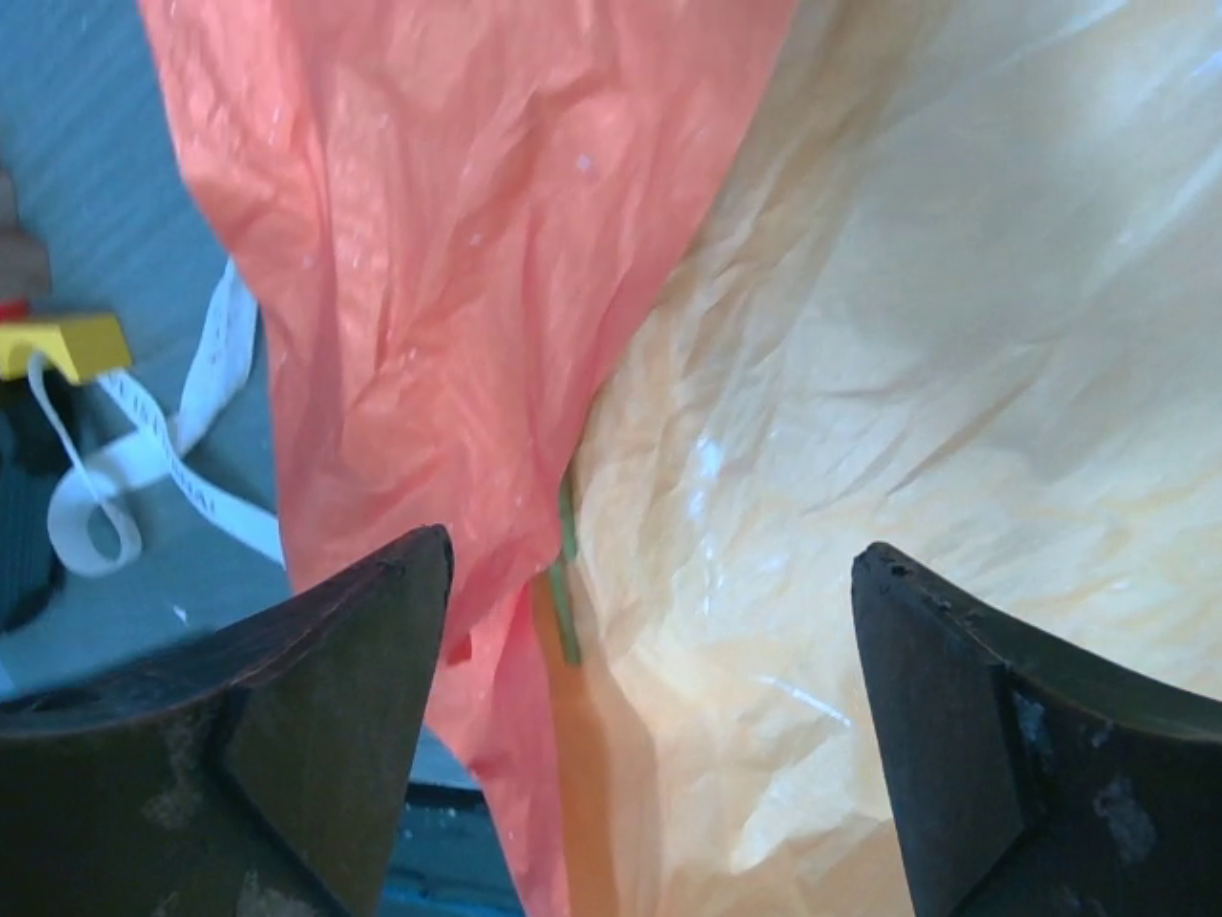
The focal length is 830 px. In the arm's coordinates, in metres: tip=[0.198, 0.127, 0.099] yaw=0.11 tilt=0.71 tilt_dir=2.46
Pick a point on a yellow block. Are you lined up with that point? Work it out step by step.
Yellow block: pixel (83, 344)
Spot straight below the gripper: (813, 421)
Error right in the image ≈ -0.332 m
Error up in the image ≈ -0.023 m, ignoring height (the point only appears above the landing spot because of the viewpoint)
Image right, in the arm's axes = (cos(yaw), sin(yaw)) = (cos(0.11), sin(0.11)) = (0.994, 0.110)
Image up, in the arm's axes = (-sin(yaw), cos(yaw)) = (-0.110, 0.994)
Move = error right × image right + error up × image up = -0.332 × (0.994, 0.110) + (-0.023) × (-0.110, 0.994) = (-0.327, -0.059) m
Target = tip + move = (0.198, 0.127) + (-0.327, -0.059) = (-0.129, 0.068) m
Length of the move = √((-0.327)² + (-0.059)²) = 0.332 m
Lined up (within 0.02 m)? 0.332 ≥ 0.02, so no
